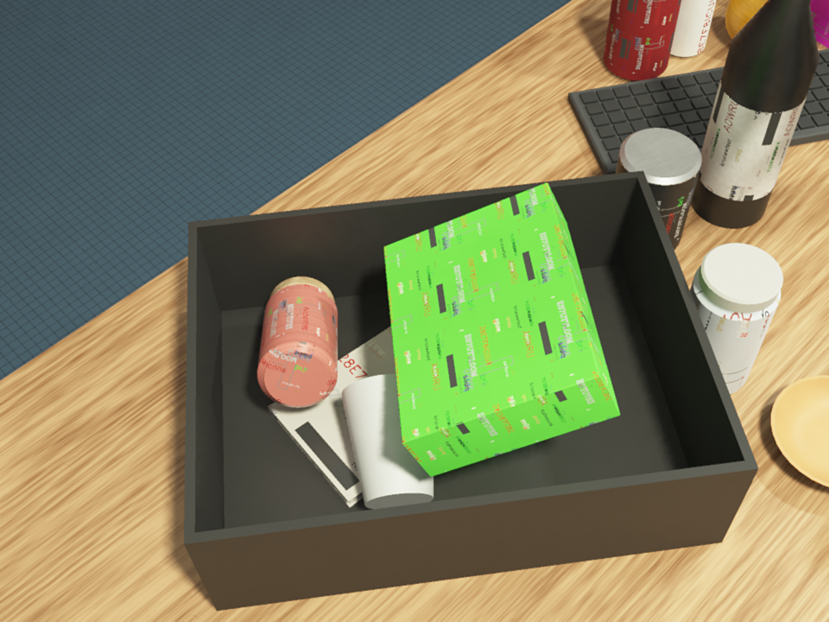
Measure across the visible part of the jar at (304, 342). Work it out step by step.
Physical span ≈ 6.2 cm
Endpoints: (261, 342), (337, 342)
Span in the image = 337 - 261 = 76 px
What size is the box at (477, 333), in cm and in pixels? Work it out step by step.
Physical span ≈ 15.0 cm
Endpoints: (394, 360), (587, 298)
Span in the image = sqrt((587 - 394)^2 + (360 - 298)^2) = 203 px
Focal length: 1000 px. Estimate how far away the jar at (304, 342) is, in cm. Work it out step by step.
Distance from the camera = focal length * physical span / span in the image = 1000 * 6.2 / 76 = 81.6 cm
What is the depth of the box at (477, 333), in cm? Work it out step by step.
Distance from the camera = focal length * physical span / span in the image = 1000 * 15.0 / 203 = 73.9 cm
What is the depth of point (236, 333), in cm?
93.0
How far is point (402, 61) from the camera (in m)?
2.485
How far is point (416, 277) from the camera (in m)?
0.798
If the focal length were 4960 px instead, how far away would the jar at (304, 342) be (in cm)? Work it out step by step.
Distance from the camera = focal length * physical span / span in the image = 4960 * 6.2 / 76 = 404.6 cm
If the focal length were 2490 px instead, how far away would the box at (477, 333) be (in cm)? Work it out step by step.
Distance from the camera = focal length * physical span / span in the image = 2490 * 15.0 / 203 = 184.0 cm
